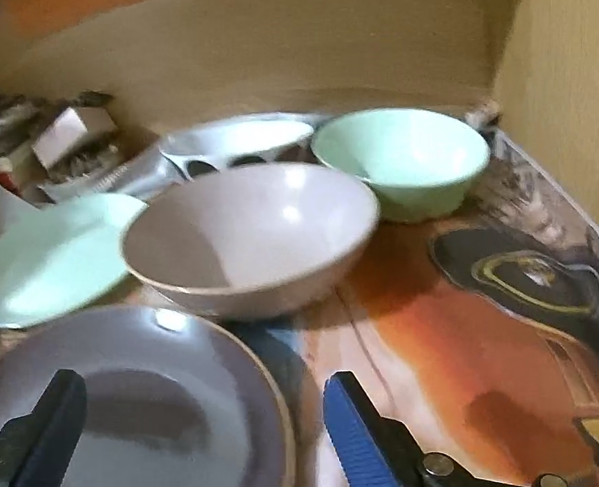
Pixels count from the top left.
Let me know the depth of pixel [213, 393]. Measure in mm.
192 mm

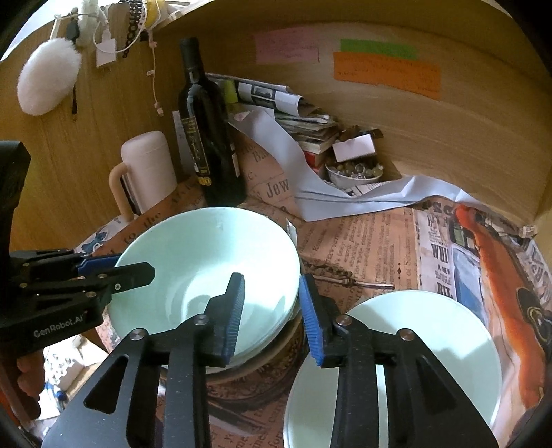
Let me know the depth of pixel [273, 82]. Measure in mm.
387 mm

